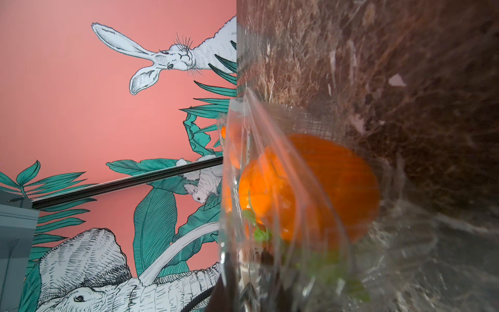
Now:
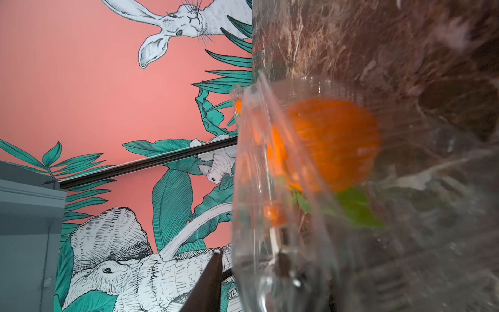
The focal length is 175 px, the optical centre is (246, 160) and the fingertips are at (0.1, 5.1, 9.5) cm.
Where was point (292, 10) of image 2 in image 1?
[266, 67]
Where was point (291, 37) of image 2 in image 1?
[266, 86]
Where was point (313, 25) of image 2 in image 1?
[281, 84]
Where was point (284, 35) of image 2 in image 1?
[261, 82]
